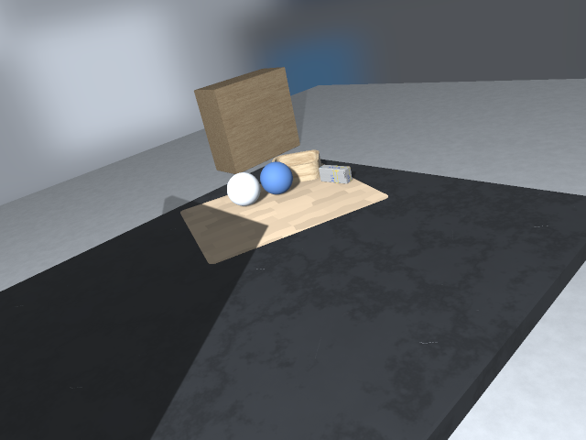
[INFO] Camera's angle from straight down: 65 deg
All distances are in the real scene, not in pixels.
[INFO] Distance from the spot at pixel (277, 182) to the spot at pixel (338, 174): 10.5 cm
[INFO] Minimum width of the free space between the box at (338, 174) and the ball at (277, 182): 4.8 cm
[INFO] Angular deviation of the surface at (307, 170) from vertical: 0 deg
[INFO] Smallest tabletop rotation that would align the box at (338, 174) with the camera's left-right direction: 39 deg
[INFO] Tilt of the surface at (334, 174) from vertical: 1 deg
